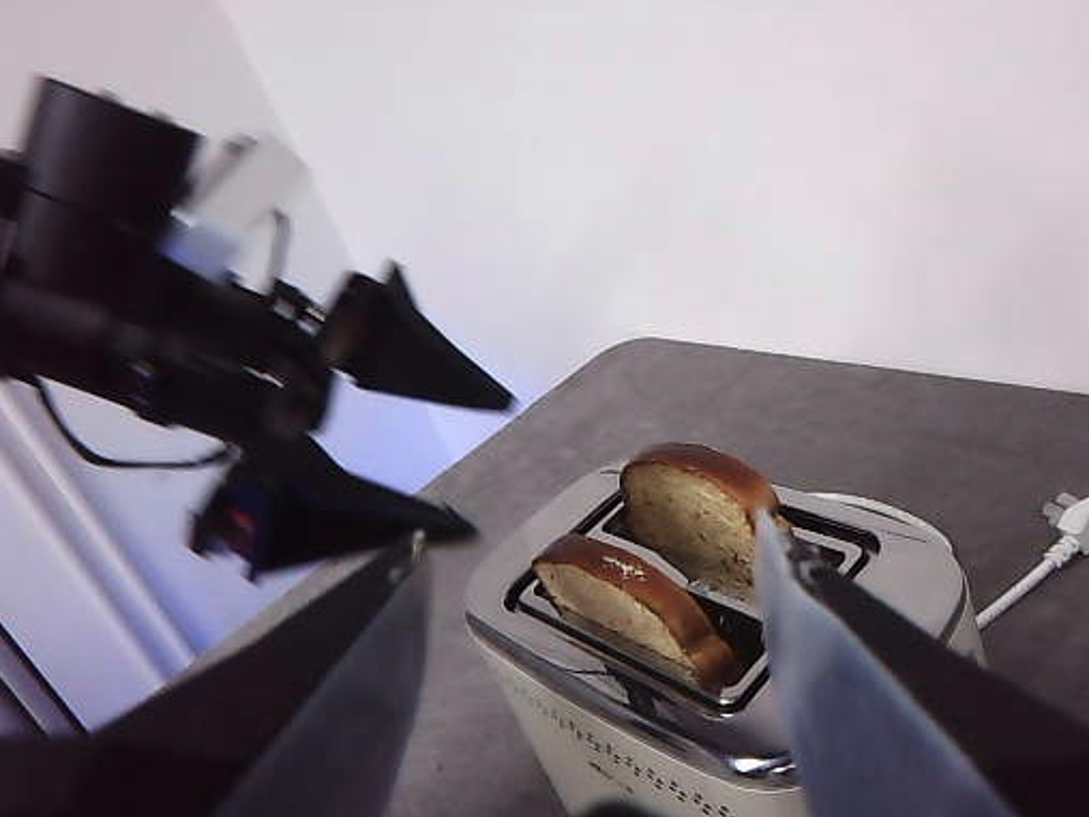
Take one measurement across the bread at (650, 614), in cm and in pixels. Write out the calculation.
Physical size ~ 10.1 cm
Endpoints: (541, 554), (737, 662)
Size in the image = sqrt((737 - 541)**2 + (662 - 554)**2) = 224 px
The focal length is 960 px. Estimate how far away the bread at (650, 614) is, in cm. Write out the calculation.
Depth = focal length * physical size / size in the image = 960 * 10.1 / 224 = 43.3 cm
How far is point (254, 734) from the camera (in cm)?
7.9
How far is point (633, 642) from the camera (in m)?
0.432
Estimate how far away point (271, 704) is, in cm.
8.3
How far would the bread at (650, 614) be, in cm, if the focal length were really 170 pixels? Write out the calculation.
Depth = focal length * physical size / size in the image = 170 * 10.1 / 224 = 7.7 cm
